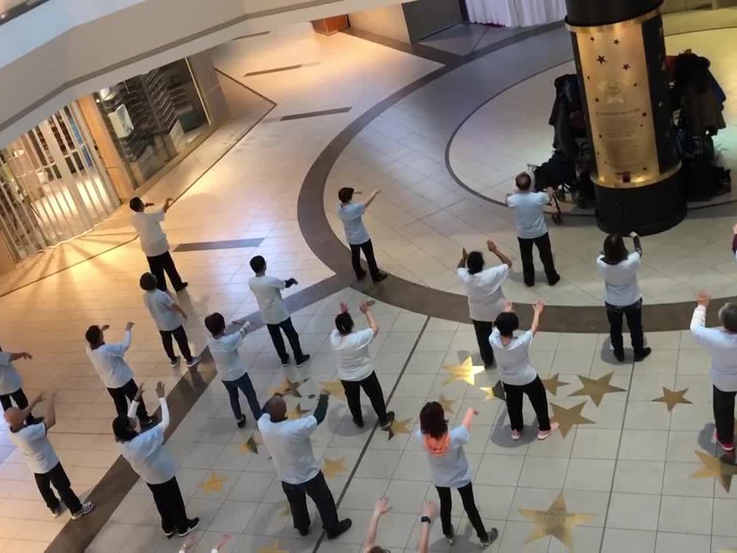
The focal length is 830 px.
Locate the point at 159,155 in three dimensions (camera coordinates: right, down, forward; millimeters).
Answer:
(-3931, -2272, 15560)

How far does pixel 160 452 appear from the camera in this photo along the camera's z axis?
258 inches

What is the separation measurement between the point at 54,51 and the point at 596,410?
656 centimetres

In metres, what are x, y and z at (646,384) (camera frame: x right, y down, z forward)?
(2.39, 0.93, 7.22)

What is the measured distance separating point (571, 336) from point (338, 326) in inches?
99.8

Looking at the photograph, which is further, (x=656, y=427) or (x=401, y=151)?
(x=401, y=151)

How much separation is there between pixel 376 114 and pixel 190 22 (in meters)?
5.95

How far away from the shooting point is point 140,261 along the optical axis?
40.7ft

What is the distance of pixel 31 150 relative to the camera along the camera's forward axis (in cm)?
1325

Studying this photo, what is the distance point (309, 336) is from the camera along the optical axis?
938cm

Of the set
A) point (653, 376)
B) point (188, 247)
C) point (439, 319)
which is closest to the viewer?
point (653, 376)

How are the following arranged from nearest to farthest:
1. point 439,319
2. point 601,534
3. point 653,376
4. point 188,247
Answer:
1. point 601,534
2. point 653,376
3. point 439,319
4. point 188,247

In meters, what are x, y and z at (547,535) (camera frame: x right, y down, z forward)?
(1.31, 1.89, 6.10)

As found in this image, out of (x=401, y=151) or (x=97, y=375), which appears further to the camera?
(x=401, y=151)

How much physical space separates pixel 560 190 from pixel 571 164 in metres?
0.42

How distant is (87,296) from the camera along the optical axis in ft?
38.5

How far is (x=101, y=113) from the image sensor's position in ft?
45.8

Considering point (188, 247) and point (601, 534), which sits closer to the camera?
point (601, 534)

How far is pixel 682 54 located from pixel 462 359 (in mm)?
4870

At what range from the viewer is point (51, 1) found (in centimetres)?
902

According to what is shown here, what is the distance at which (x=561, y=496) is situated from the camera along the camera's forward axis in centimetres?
639

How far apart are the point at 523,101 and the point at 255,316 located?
255 inches

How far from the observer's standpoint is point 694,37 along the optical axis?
14.0 meters
